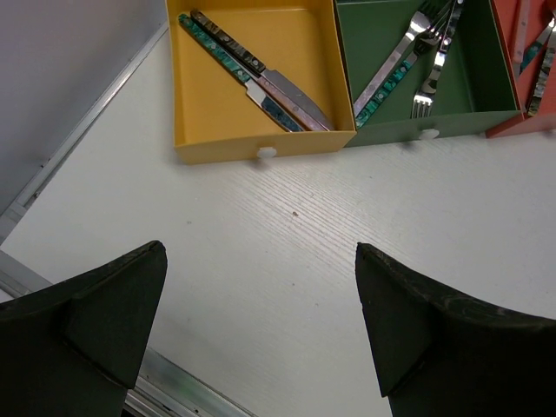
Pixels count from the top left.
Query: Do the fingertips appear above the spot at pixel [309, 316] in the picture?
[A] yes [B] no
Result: A
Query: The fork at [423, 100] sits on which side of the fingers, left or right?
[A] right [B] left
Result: A
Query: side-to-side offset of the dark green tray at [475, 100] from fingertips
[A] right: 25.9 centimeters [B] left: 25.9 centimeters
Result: A
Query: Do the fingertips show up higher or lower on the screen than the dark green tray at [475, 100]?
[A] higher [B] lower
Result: B
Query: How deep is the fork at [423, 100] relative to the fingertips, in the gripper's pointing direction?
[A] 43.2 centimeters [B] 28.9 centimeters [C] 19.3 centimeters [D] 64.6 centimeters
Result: B
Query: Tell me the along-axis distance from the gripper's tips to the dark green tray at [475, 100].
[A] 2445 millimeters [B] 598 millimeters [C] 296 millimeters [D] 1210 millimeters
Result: C
